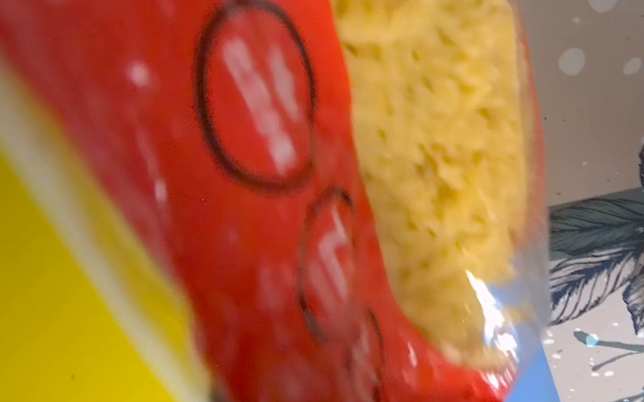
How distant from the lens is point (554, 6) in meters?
0.351

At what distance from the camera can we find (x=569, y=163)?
0.437 m

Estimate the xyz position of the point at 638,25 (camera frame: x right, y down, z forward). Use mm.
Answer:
(246, -132, 335)

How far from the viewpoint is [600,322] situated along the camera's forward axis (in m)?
0.576

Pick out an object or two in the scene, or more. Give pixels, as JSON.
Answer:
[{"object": "red macaroni bag", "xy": [197, 121]}]

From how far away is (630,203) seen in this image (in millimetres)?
444

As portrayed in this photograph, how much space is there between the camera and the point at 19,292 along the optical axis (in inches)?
8.59

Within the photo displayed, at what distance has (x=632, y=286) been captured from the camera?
20.35 inches

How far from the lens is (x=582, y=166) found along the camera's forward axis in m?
0.436

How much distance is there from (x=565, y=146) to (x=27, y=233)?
0.397 meters

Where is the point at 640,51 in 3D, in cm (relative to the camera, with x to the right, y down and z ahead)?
(25.6, -11.7, 34.8)

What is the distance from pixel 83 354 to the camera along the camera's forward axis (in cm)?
23.1
